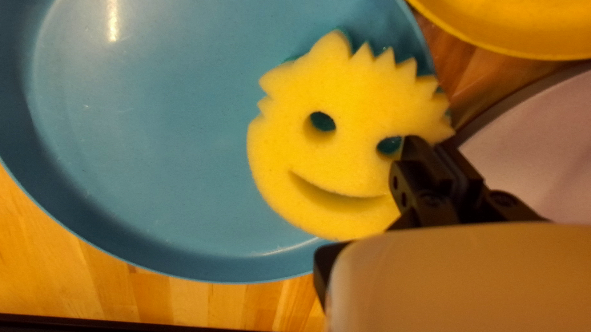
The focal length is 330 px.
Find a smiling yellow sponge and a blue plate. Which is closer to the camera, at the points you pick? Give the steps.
Smiling yellow sponge: at (332, 166), depth: about 16.3 cm
Blue plate: at (154, 154), depth: about 21.5 cm
Compare the depths: 16.3 < 21.5
Closer to the camera: smiling yellow sponge
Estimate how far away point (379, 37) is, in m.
0.167
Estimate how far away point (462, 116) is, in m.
0.203
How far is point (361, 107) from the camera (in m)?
0.148
